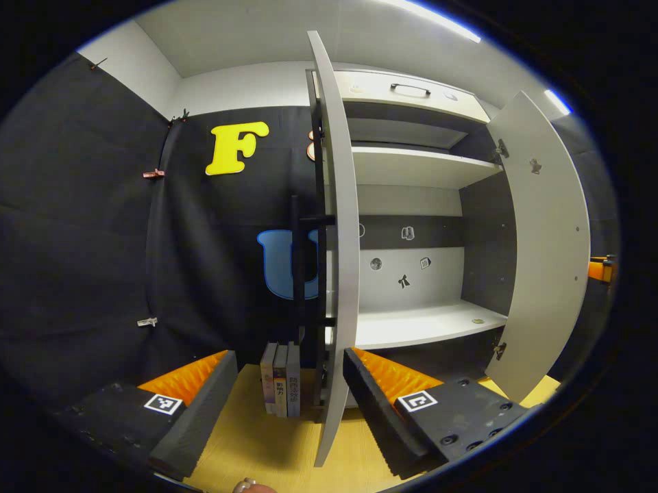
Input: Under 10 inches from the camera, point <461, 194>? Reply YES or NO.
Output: NO
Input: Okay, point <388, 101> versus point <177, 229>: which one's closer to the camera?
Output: point <388, 101>
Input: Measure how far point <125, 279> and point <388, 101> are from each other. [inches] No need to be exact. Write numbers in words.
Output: forty inches
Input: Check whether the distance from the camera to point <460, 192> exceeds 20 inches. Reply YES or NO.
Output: YES
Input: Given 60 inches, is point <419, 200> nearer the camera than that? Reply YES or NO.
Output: YES
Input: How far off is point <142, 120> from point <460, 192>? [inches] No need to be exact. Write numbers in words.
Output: fifty inches
